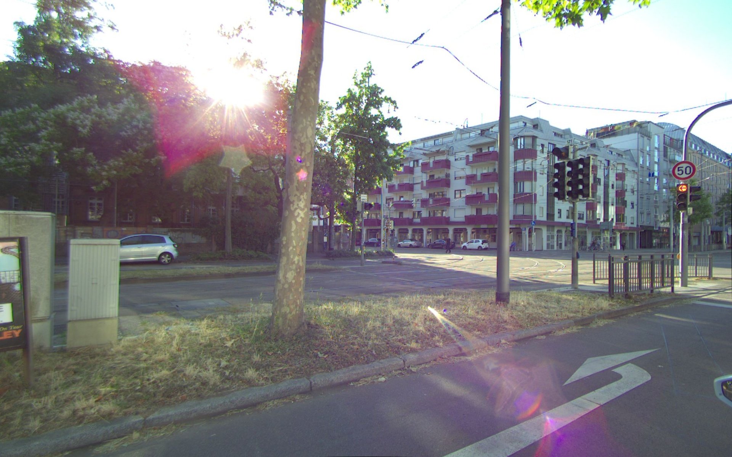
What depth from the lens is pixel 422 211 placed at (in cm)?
6129

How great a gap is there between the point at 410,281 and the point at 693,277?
10.2 metres

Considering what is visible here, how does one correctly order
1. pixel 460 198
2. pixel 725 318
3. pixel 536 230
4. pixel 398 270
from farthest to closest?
1. pixel 460 198
2. pixel 536 230
3. pixel 398 270
4. pixel 725 318

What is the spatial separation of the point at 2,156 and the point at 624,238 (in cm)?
8152

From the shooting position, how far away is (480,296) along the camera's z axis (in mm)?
7950

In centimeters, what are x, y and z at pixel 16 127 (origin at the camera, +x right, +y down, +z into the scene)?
(-1794, -512, 1915)

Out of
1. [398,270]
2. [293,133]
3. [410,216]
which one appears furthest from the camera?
[410,216]

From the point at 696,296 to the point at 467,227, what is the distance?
46247mm

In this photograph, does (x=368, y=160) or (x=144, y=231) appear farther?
(x=368, y=160)

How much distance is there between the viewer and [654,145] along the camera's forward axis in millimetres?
77135

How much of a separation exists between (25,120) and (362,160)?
61.7ft

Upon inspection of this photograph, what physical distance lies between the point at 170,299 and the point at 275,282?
5595 mm

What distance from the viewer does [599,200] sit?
62116mm

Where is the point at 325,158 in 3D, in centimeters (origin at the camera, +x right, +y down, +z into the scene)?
(-314, -505, 2698)

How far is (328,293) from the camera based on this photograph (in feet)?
31.5

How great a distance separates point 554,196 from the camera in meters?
10.9

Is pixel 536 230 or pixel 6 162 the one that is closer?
pixel 6 162

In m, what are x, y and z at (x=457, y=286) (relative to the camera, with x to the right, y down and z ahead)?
(2.45, 1.47, 10.33)

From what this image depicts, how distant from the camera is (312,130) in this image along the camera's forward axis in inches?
184

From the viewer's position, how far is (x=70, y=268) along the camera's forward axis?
4.13 metres

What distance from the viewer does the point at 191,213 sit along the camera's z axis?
42526 millimetres

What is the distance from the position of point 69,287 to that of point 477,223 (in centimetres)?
5320
